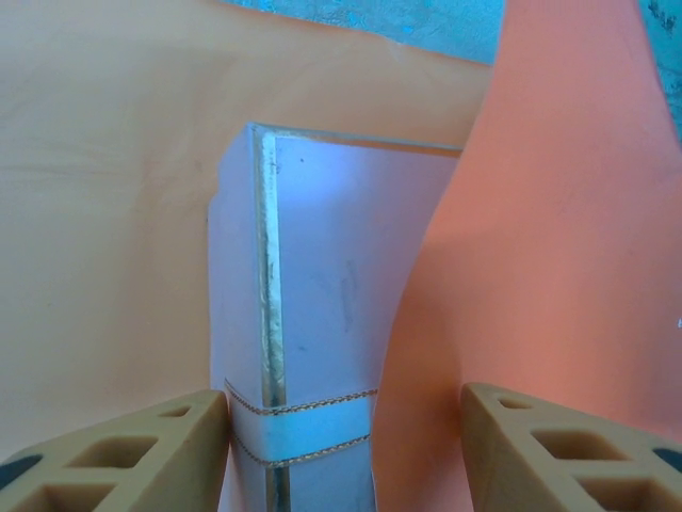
farther target (the surface at (120, 330), the surface at (304, 107)): the surface at (304, 107)
the surface at (107, 81) camera depth: 128 mm
the surface at (435, 336) depth (from camera): 91 mm
the surface at (19, 322) distance from lens: 115 mm
